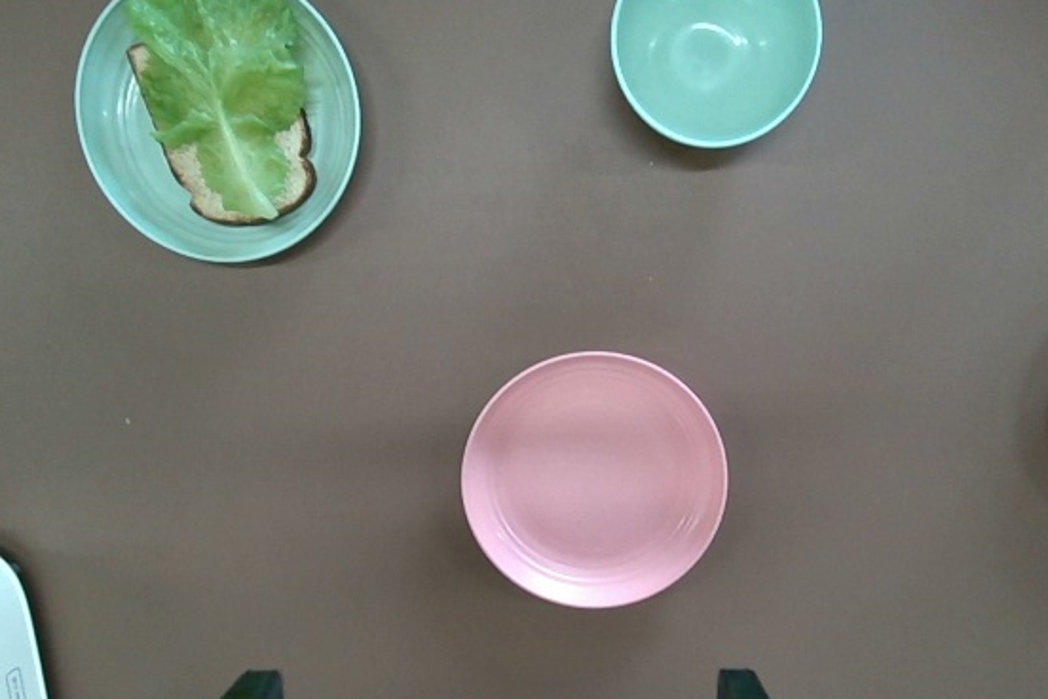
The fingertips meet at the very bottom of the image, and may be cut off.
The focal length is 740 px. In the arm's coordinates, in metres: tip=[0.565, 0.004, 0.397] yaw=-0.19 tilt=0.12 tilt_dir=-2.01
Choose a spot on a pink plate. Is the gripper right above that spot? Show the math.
Pink plate: pixel (595, 479)
Going straight down, the gripper lands at: (550, 385)
Gap right in the picture: about 0.032 m
Gap up in the picture: about -0.073 m
Picture right, in the arm's axes = (cos(yaw), sin(yaw)) = (cos(-0.19), sin(-0.19)) = (0.982, -0.189)
Picture up, in the arm's axes = (-sin(yaw), cos(yaw)) = (0.189, 0.982)
Move = gap right * picture right + gap up * picture up = 0.032 * (0.982, -0.189) + (-0.073) * (0.189, 0.982) = (0.018, -0.078) m
Target = tip + move = (0.565, 0.004) + (0.018, -0.078) = (0.583, -0.074) m
Distance to move = sqrt(0.018^2 + (-0.078)^2) = 0.080 m
Lined up (within 0.02 m)? 0.080 >= 0.02, so no
